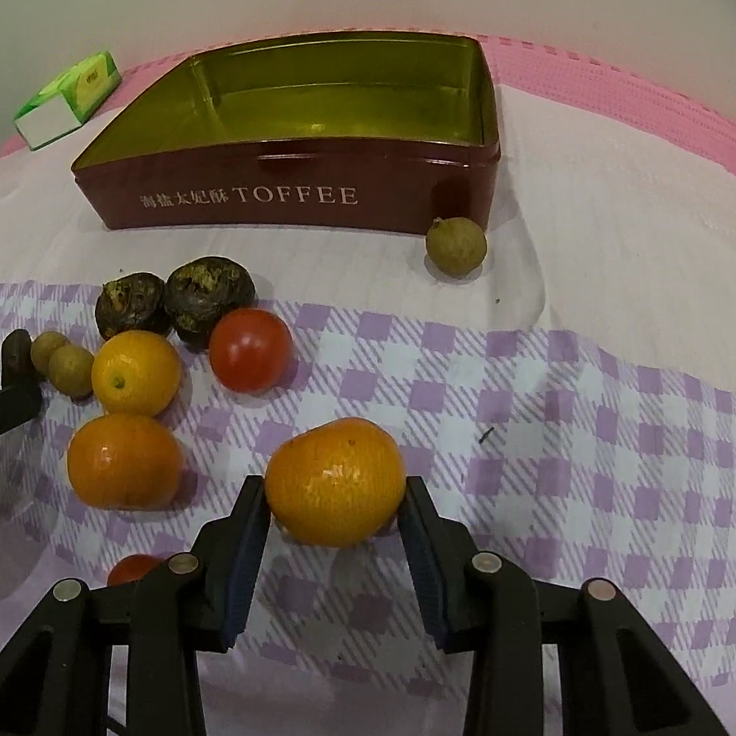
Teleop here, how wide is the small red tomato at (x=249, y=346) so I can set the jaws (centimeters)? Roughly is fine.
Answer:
3 cm
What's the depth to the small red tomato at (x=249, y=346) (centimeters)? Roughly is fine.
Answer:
14 cm
